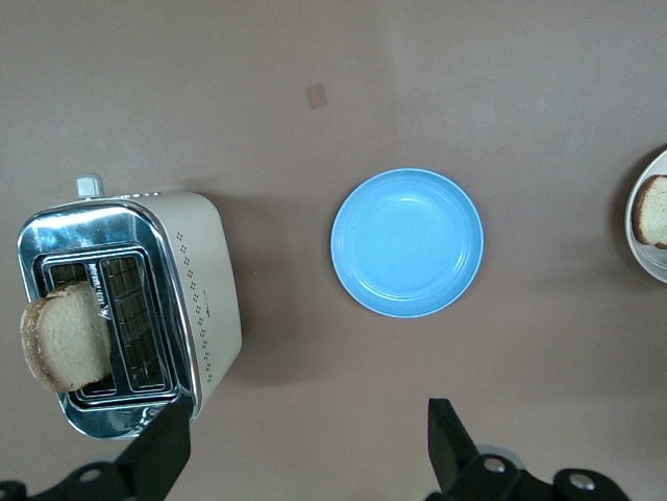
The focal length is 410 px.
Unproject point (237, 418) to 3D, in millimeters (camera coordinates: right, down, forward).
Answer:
(-152, 248, 613)

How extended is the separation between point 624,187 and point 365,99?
36.0 centimetres

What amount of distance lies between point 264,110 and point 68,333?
1.119ft

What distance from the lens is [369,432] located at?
609 millimetres

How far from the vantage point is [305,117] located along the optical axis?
526mm

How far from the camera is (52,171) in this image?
0.55m

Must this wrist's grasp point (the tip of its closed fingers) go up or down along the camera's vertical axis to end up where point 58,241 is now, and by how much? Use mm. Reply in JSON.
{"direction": "up", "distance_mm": 75}

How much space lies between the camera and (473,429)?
23.66 inches

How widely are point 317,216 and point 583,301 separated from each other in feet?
1.27

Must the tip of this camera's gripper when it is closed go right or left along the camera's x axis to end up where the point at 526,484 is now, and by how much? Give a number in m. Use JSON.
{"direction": "right", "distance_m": 0.058}

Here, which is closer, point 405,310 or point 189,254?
point 189,254

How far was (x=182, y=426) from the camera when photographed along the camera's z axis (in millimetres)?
146

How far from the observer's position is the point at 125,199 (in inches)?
14.95

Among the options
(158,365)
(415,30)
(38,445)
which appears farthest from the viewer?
(38,445)

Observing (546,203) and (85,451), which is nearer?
(546,203)

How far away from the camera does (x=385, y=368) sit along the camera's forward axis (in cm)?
58.8

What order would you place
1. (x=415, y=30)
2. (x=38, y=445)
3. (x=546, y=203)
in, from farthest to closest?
(x=38, y=445), (x=546, y=203), (x=415, y=30)

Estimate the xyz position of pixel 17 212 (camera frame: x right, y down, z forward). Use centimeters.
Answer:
(-45.2, -6.0, 56.5)

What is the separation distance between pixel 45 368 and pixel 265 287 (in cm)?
27.2

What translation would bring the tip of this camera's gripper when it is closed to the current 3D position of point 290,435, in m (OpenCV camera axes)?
(-0.061, 0.214, 0.452)

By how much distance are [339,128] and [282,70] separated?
0.337ft

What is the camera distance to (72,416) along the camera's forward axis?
418mm

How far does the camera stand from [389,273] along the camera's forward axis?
1.814 ft

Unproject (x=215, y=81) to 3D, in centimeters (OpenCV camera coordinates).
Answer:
(-15.8, -22.5, 52.2)

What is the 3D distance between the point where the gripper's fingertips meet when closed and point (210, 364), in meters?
0.31

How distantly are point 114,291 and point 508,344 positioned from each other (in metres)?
0.51

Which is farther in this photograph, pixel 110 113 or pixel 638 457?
pixel 638 457
